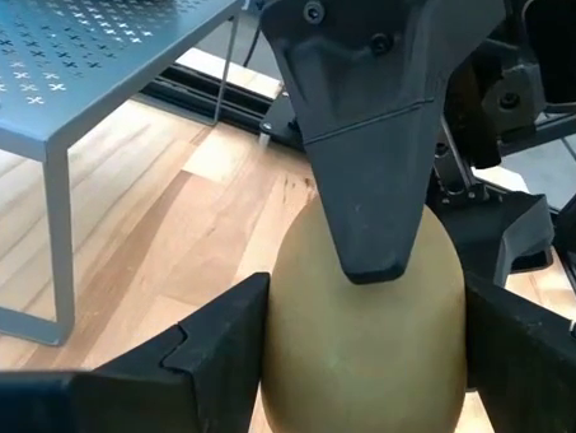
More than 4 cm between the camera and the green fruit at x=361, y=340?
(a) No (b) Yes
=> b
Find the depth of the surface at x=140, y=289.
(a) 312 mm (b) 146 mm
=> a
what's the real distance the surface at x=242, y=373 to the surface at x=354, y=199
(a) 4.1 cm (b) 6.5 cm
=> a
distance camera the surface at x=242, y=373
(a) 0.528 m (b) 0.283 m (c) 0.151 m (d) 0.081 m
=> d
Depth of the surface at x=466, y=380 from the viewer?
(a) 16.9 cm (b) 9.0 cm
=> b
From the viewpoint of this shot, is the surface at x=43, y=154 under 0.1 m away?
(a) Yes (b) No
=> b
